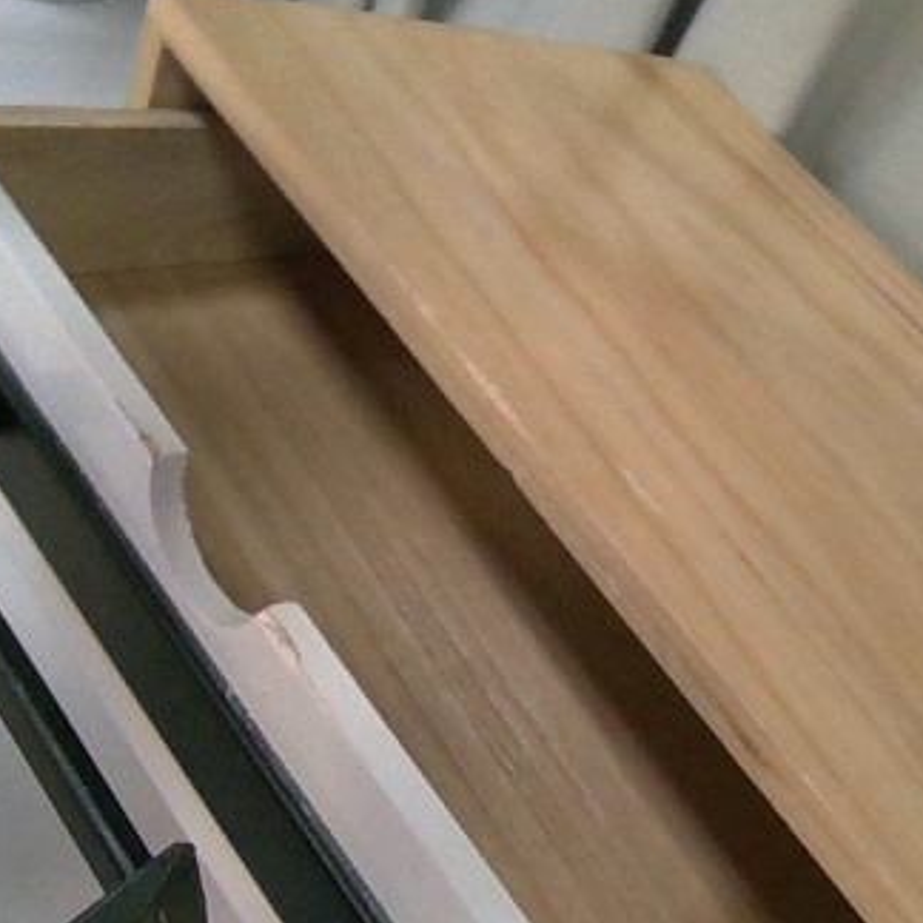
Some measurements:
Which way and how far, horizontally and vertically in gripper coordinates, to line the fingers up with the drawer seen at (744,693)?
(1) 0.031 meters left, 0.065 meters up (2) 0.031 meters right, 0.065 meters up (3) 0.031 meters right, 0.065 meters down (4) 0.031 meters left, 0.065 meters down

(3)

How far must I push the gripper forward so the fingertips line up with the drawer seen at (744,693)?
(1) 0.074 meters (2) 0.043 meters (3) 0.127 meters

(3)

